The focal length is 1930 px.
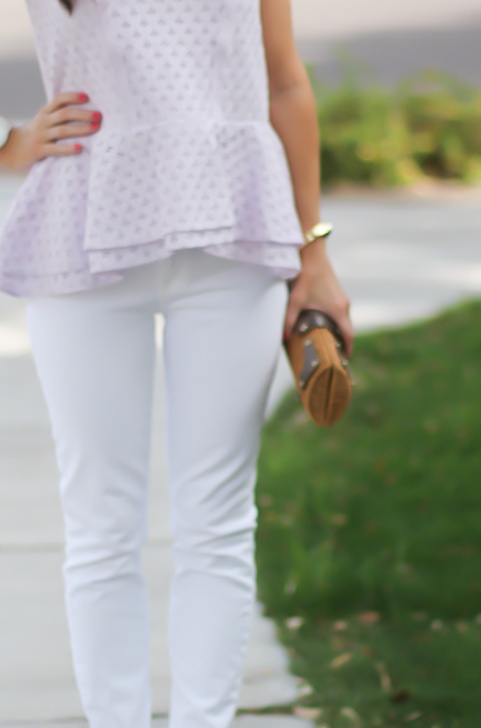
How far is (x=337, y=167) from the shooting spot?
9.80 meters

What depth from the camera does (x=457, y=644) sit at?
13.9ft

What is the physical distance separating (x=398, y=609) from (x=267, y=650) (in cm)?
34

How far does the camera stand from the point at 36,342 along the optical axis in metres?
3.00

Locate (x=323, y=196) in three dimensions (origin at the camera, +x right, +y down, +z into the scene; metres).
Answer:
(0.41, -0.83, 9.60)

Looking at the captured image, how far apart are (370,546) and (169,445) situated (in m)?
1.83

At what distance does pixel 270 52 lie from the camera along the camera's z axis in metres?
3.06

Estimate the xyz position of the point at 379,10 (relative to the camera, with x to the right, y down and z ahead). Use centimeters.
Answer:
(121, -307, 1670)

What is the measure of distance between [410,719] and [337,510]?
1284mm

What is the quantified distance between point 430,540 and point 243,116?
2134 millimetres

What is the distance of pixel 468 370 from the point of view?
20.6 feet

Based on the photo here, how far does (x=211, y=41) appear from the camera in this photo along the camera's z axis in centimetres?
287

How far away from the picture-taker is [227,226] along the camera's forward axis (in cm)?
288

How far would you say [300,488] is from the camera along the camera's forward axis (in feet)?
17.4

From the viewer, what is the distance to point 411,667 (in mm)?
4151

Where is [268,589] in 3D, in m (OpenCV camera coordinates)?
(0.07, 0.54, 4.68)
